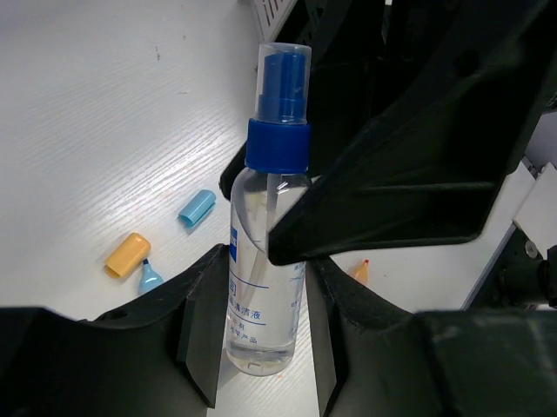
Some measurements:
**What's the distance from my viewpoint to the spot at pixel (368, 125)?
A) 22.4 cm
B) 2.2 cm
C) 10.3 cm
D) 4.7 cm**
C

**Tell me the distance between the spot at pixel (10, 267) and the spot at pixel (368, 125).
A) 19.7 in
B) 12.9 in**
B

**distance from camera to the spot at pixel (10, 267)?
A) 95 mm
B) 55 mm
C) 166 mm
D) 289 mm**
D

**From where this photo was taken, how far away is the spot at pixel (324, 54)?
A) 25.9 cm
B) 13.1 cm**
B

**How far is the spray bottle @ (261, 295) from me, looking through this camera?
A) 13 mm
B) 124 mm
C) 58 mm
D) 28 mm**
B

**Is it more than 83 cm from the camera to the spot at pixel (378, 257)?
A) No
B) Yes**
A

